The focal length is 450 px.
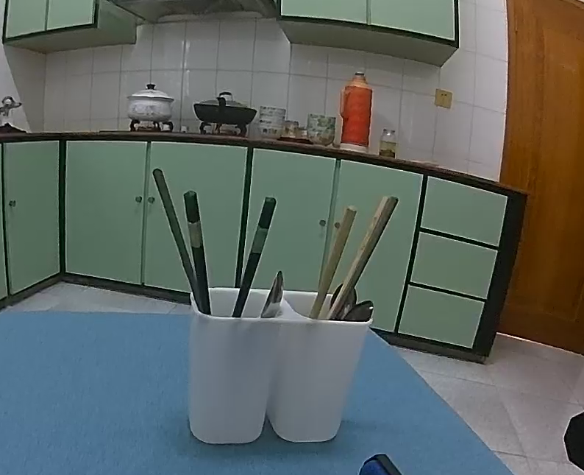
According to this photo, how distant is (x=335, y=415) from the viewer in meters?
0.384

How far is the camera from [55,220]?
201.2 centimetres

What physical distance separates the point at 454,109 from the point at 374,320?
1195mm

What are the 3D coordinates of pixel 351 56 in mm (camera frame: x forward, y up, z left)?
(2247, 956, -357)

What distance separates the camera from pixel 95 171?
1.982m

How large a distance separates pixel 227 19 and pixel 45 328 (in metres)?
2.223

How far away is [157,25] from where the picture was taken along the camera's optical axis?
233.8 centimetres

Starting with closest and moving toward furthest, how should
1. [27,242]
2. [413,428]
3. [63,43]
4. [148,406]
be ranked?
1. [148,406]
2. [413,428]
3. [27,242]
4. [63,43]

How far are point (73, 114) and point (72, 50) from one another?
43.2cm

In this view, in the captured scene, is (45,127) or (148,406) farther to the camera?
(45,127)

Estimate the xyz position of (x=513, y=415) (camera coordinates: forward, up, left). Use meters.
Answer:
(1.496, -0.609, -0.894)

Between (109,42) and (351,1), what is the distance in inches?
55.07

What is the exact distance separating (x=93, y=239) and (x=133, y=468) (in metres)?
1.951

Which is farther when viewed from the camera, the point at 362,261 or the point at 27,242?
the point at 27,242

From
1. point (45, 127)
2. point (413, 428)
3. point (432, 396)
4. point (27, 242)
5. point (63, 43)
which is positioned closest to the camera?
point (413, 428)

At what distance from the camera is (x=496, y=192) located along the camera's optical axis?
1.752m

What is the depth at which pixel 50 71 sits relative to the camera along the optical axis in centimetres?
246.2

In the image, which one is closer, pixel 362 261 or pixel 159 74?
pixel 362 261

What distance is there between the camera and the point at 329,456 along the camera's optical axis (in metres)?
0.364

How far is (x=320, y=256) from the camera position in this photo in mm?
1909

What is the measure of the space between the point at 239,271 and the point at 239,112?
74.9cm

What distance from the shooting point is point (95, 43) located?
2.308m

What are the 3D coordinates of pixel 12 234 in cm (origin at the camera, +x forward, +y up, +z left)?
(167.4, 5.5, 118.3)
